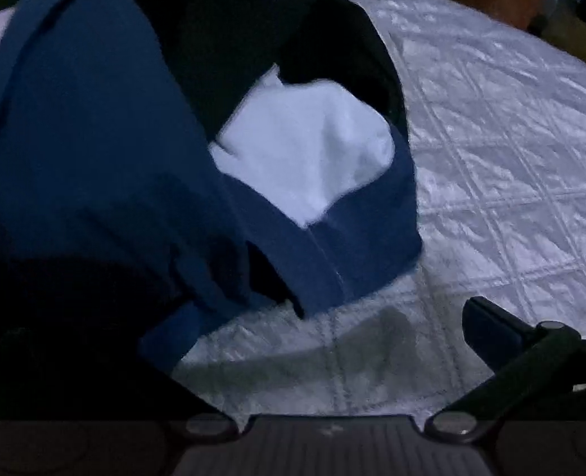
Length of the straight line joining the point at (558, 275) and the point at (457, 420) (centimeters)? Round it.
approx. 18 cm

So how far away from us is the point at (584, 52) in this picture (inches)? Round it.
approx. 26 in

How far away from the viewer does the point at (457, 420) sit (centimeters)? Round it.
approx. 6 cm

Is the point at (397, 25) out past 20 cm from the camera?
yes

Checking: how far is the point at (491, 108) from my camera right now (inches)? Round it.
approx. 11 in

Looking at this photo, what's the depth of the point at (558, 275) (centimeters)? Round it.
approx. 20 cm

